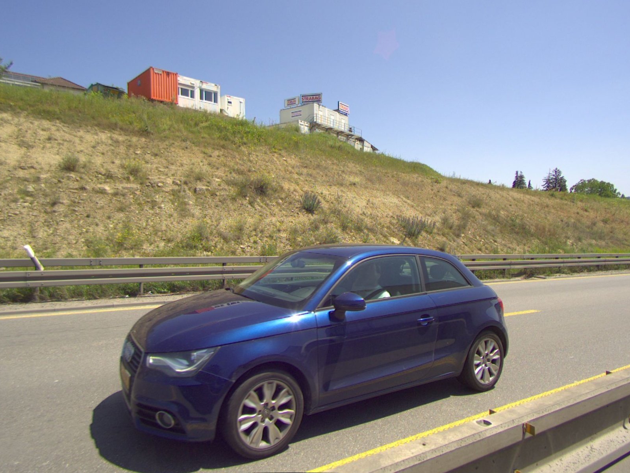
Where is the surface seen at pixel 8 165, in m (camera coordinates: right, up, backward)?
(-11.29, 2.50, -13.73)

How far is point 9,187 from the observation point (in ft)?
41.7

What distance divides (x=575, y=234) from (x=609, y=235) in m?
5.91

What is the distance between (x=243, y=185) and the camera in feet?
59.8

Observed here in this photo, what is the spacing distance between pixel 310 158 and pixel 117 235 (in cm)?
1446

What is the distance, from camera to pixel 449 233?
22.2 metres

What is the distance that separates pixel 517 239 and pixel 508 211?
496cm

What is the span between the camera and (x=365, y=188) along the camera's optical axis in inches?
929

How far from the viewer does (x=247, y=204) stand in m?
17.3

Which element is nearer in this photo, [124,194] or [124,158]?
[124,194]

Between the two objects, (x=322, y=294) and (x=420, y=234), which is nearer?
(x=322, y=294)

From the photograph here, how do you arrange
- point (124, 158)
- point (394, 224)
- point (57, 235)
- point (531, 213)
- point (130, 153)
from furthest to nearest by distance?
point (531, 213), point (394, 224), point (130, 153), point (124, 158), point (57, 235)

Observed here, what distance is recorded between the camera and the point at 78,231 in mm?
12205

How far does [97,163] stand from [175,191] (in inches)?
136

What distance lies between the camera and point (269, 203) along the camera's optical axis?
18.1 m

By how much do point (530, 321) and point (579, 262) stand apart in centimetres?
1865

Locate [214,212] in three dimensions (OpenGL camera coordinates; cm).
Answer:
(-416, 93, -1570)

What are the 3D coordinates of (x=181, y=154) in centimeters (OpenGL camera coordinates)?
(-666, 389, -1896)

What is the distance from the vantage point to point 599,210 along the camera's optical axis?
131 ft

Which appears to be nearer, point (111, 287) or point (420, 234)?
point (111, 287)

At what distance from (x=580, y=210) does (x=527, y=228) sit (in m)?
14.7

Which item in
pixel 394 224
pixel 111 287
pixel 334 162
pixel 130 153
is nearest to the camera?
pixel 111 287

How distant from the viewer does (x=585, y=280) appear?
1460cm
